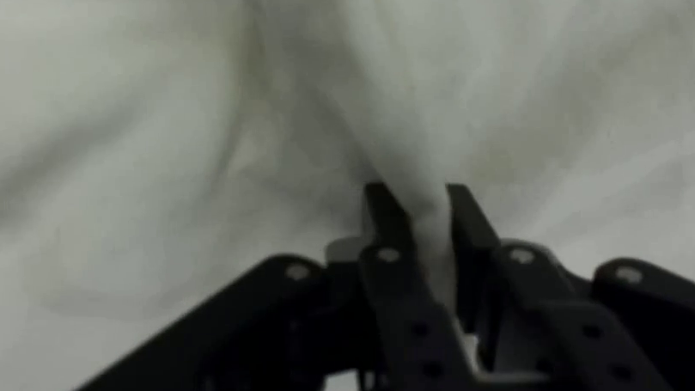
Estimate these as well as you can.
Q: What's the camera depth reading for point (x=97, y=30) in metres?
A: 0.156
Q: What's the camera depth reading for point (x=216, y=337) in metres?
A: 0.099
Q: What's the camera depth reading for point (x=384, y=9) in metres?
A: 0.156
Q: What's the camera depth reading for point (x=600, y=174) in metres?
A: 0.187
